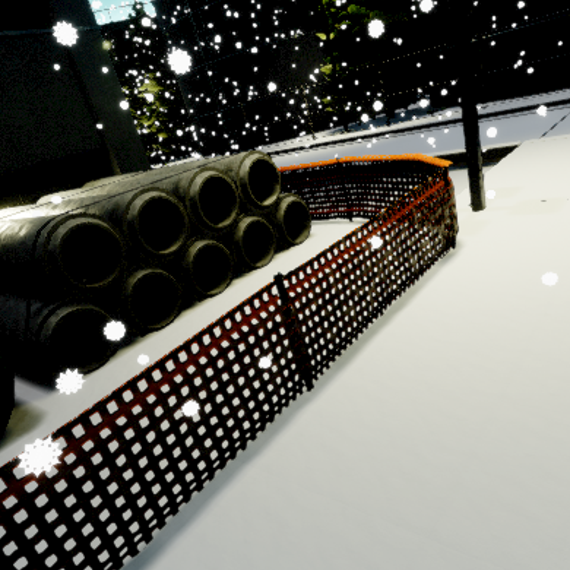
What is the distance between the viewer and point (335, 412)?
369cm

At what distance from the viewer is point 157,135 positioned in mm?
44207

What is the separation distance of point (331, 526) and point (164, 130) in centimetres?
4452

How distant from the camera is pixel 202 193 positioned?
26.9 feet

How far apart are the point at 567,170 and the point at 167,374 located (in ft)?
27.5

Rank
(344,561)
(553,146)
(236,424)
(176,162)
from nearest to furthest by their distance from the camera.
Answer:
1. (344,561)
2. (236,424)
3. (553,146)
4. (176,162)

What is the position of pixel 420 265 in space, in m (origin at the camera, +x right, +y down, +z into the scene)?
(1.63, -0.22, 5.51)

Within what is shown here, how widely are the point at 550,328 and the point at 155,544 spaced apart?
3539mm

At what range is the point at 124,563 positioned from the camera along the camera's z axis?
2.90m

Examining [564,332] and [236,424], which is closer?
[236,424]

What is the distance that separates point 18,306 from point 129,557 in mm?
4440

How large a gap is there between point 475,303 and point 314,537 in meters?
3.01

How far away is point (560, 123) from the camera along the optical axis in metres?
14.2

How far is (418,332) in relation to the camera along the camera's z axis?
4460mm

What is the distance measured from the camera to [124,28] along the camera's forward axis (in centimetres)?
4443

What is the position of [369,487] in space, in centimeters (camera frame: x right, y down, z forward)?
(54, 130, 289)

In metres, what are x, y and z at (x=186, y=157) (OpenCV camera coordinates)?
(-9.13, -11.97, 45.78)

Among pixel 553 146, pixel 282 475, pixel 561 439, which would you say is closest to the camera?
pixel 561 439

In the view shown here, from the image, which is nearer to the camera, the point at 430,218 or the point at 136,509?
the point at 136,509

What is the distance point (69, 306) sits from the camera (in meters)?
5.90

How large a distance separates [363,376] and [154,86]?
144ft

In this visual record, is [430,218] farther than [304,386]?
Yes

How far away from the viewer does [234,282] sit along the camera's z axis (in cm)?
786
